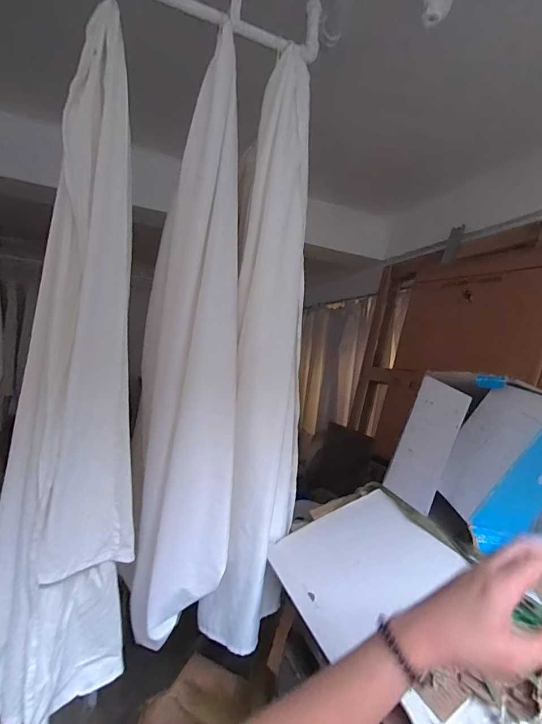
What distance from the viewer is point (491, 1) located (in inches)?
69.53

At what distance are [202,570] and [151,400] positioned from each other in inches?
14.64

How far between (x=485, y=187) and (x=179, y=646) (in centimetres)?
292.0

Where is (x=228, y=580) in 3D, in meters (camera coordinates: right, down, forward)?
(-0.090, 0.464, 0.796)

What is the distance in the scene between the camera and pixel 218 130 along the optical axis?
2.590 feet

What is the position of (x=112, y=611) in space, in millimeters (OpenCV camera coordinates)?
(-314, 493, 741)

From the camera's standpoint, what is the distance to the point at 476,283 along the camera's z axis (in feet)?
6.314

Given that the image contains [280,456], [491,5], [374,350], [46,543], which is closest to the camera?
[46,543]

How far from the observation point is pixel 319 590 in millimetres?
720

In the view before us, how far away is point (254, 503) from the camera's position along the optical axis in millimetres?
780

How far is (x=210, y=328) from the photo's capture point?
765 millimetres

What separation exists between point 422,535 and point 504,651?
514 millimetres

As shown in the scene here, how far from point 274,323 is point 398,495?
1.619 feet

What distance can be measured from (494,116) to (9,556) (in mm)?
2730

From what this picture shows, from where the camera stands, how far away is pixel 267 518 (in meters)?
0.777

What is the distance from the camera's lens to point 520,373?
1.609 metres

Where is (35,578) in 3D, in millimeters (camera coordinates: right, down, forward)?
(-394, 361, 627)

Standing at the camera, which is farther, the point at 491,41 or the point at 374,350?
the point at 374,350

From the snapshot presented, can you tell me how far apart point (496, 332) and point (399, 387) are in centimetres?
59.3

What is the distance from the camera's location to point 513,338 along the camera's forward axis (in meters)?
1.680

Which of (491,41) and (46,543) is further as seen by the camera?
(491,41)

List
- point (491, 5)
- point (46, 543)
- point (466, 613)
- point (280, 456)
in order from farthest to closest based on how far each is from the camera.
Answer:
point (491, 5)
point (280, 456)
point (46, 543)
point (466, 613)
